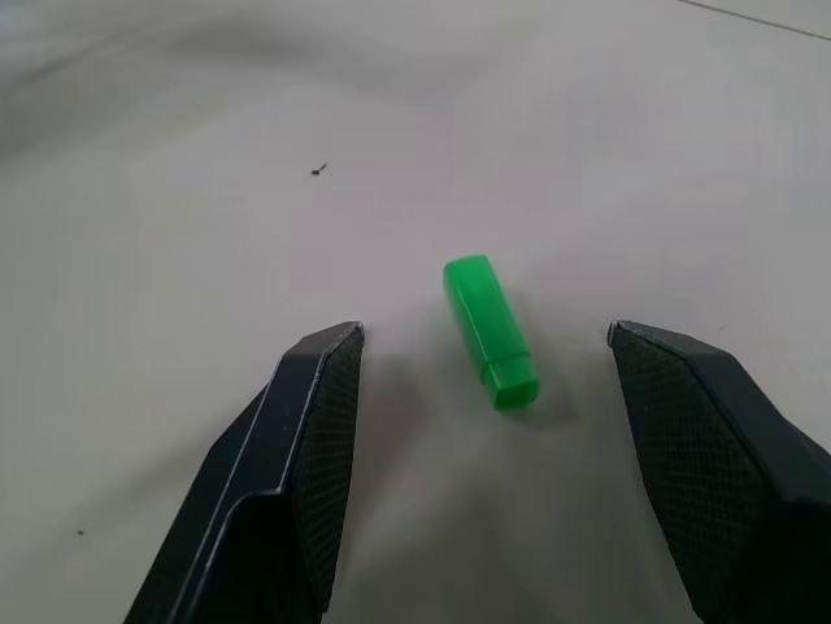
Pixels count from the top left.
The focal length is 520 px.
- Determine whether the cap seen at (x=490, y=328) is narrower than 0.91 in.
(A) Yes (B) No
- A
